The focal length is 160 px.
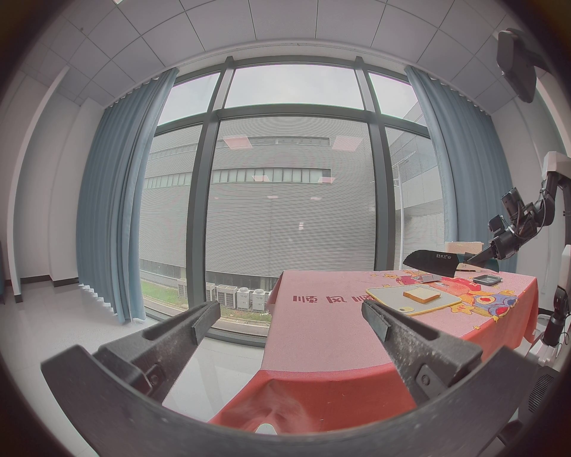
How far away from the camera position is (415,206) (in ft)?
3.56

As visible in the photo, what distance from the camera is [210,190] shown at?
123.3 cm

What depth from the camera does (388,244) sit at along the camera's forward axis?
0.98 m

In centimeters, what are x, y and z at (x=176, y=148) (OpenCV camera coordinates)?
(-105.4, -75.3, 121.4)

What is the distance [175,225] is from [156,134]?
106.9cm

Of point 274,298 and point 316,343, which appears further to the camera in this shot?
point 274,298

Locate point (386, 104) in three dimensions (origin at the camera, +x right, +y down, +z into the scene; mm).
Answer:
(1006, -1228, 1139)

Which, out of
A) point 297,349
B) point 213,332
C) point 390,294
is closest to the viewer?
point 297,349

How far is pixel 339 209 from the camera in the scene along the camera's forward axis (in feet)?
3.79

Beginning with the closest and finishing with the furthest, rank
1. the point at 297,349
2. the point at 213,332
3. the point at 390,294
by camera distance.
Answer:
the point at 297,349, the point at 390,294, the point at 213,332

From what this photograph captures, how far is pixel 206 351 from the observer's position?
0.91 meters

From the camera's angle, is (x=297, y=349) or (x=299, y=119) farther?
(x=299, y=119)

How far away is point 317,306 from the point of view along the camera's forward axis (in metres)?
0.36

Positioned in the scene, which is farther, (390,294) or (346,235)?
(346,235)

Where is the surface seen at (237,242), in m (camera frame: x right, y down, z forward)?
(-0.384, 0.120, 1.198)

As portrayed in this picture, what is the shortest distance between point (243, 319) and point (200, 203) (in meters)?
1.02

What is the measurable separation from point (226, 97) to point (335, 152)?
1.25 meters

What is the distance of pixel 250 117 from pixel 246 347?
1.98 meters

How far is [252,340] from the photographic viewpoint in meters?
1.08

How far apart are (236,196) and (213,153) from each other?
478mm

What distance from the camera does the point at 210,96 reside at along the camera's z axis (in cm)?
117.6

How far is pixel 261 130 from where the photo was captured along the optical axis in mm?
1216

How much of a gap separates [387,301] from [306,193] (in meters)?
0.95
